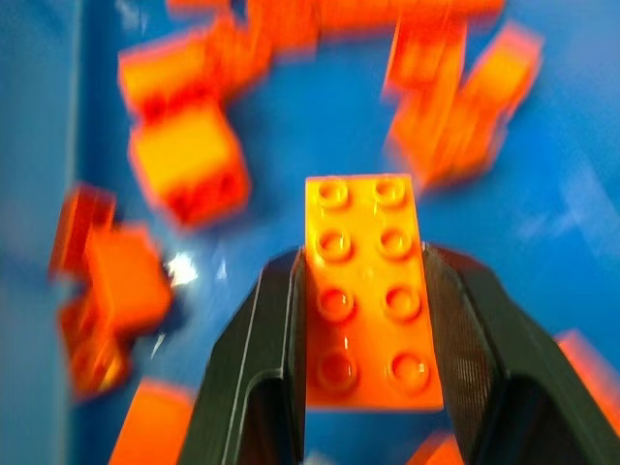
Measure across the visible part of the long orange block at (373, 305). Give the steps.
Physical size ≈ 6.1 cm
Edge pixels: (372, 175), (375, 410)
Size in the image = √((375 - 372)² + (410 - 175)²) = 235 px
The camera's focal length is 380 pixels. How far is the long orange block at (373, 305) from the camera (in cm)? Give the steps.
Distance = focal length · physical size / size in the image = 380 · 6.1 / 235 = 9.9 cm
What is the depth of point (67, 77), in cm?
16.9
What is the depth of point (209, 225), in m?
0.151
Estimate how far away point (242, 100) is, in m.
0.175
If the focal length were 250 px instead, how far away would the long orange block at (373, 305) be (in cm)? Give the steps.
Distance = focal length · physical size / size in the image = 250 · 6.1 / 235 = 6.5 cm
